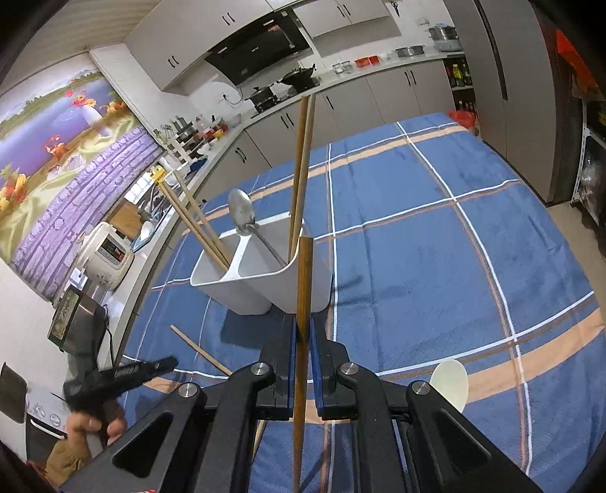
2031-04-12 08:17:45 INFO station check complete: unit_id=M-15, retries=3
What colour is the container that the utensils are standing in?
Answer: The container is white.
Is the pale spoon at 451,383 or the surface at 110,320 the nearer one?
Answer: the pale spoon at 451,383
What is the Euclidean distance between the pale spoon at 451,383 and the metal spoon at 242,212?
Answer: approx. 269 mm
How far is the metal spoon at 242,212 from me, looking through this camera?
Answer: approx. 252 mm
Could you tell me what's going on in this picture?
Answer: A black gripper holds a brown chopstick over a checked cloth with a utensil holder on it, in a kitchen with cabinets and a stove behind.
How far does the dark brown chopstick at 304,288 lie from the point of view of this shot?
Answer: approx. 111 mm
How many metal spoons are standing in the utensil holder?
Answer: Just one
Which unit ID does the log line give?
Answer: The unit ID is M-15.
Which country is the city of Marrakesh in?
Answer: Morocco
